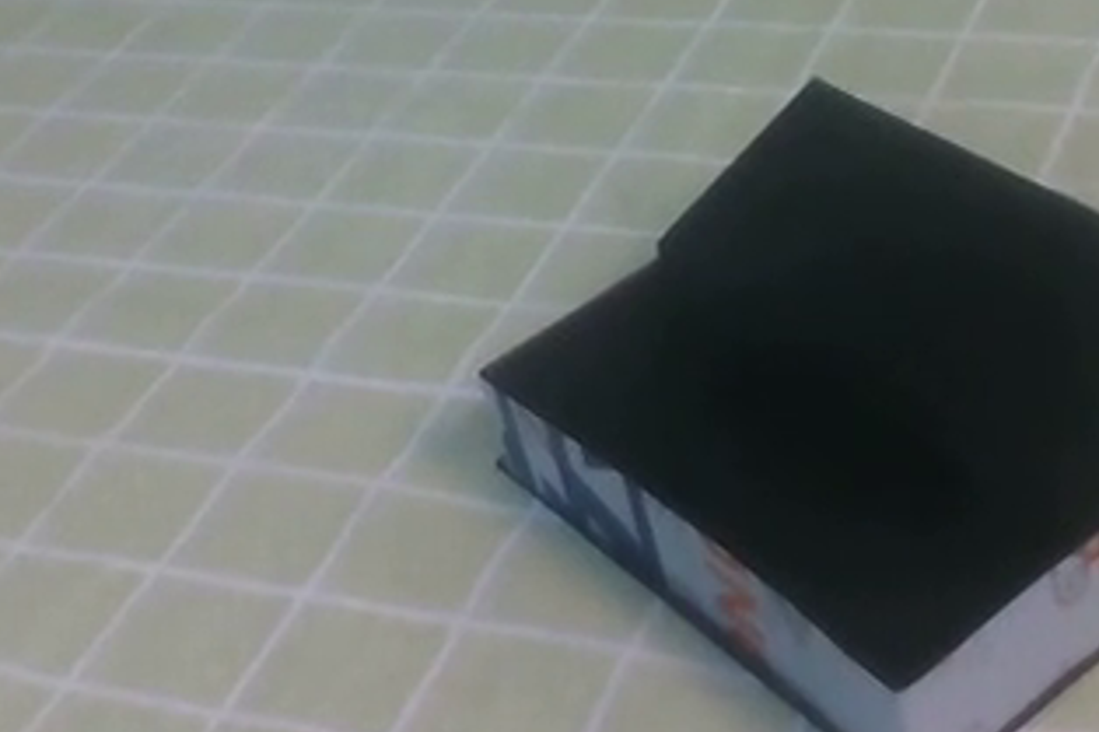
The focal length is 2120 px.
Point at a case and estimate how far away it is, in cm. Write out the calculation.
Location: (883, 401)
Edge pixels: (702, 628), (1055, 194)
Size in the image = √((1055 - 702)² + (628 - 194)²) = 559 px
Real size ≈ 13.8 cm
Distance from the camera = focal length · real size / size in the image = 2120 · 13.8 / 559 = 52.3 cm
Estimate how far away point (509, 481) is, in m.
0.564
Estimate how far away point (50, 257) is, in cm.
70.2
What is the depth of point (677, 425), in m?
0.510
